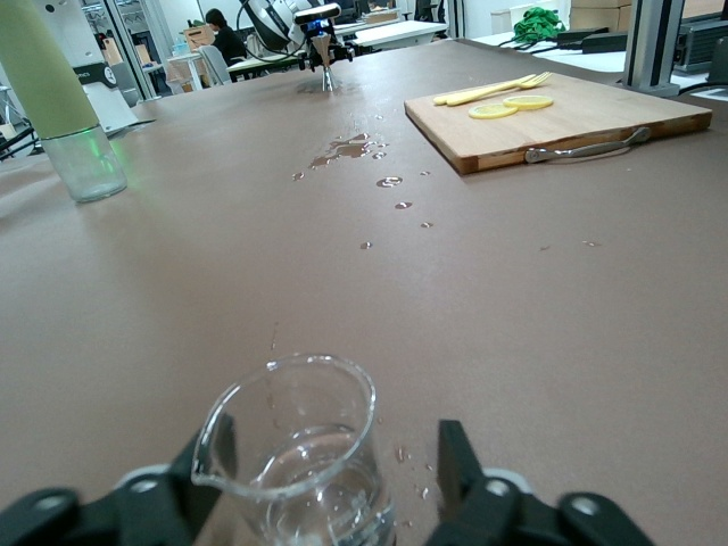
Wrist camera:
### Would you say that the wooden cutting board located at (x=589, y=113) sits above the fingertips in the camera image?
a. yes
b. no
a.

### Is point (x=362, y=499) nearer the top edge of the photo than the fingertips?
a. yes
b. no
b.

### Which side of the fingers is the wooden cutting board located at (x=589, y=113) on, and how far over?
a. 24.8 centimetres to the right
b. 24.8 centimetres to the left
a.

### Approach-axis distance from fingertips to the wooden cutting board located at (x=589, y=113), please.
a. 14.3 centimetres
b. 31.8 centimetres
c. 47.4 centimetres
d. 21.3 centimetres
b.

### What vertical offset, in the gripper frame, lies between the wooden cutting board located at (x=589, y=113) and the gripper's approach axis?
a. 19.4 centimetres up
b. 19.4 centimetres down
a.

